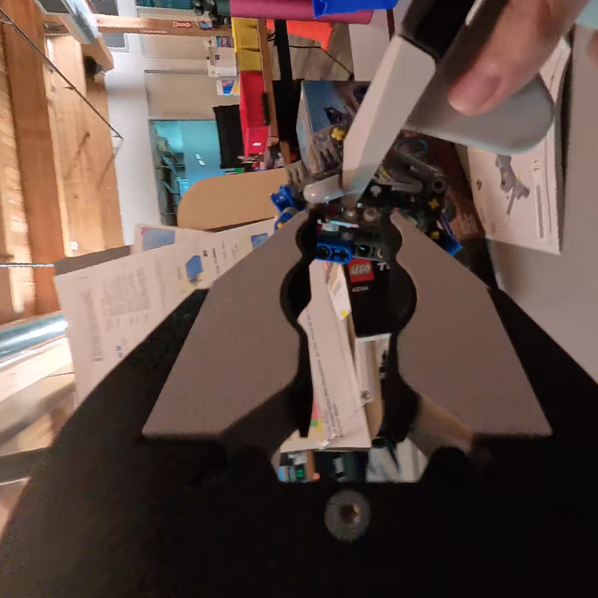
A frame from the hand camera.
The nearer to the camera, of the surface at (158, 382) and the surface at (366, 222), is the surface at (158, 382).
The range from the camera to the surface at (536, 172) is 0.24 meters.
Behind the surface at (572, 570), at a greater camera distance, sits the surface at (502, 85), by 0.05 meters.
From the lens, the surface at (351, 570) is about 0.05 meters away.
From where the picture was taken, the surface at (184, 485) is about 0.06 meters away.
